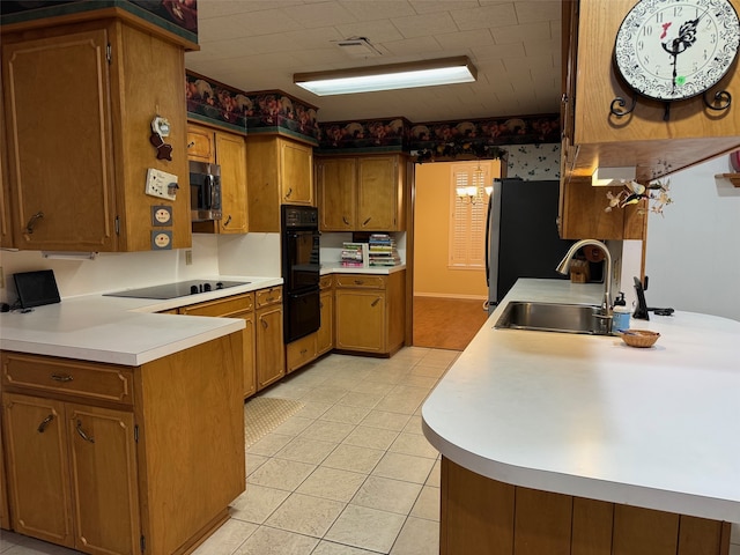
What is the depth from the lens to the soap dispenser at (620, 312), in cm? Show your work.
Edges: (622, 291), (620, 333)
Real span parallel to the image plane ≈ 16.8 cm
Apparent span = √((622 − 620)² + (333 − 291)²) = 42 px
Focal length ≈ 490 px
Distance from the camera = focal length × real span / apparent span = 490 × 16.8 / 42 = 196.0 cm
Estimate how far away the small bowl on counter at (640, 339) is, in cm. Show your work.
Edges: (620, 335), (659, 337)
Real span parallel to the image plane ≈ 14.2 cm
Apparent span = √((659 − 620)² + (337 − 335)²) = 39 px
Distance from the camera = focal length × real span / apparent span = 490 × 14.2 / 39 = 178.4 cm
